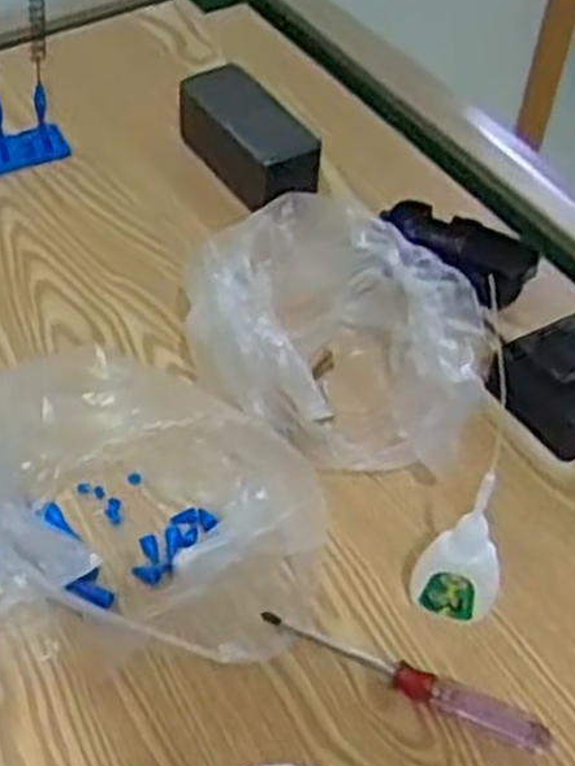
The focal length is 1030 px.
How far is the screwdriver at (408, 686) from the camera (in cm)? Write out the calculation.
Opposite edges: (261, 615), (552, 742)
Physical size across the view ≈ 16.1 cm
Size in pixels = √((552 - 261)² + (742 - 615)²) = 318 px
Depth = focal length · physical size / size in pixels = 1030 · 16.1 / 318 = 52.1 cm
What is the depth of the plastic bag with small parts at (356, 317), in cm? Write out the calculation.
Opposite edges: (205, 243), (467, 424)
Physical size across the view ≈ 19.1 cm
Size in pixels = √((467 - 205)² + (424 - 243)²) = 318 px
Depth = focal length · physical size / size in pixels = 1030 · 19.1 / 318 = 61.9 cm
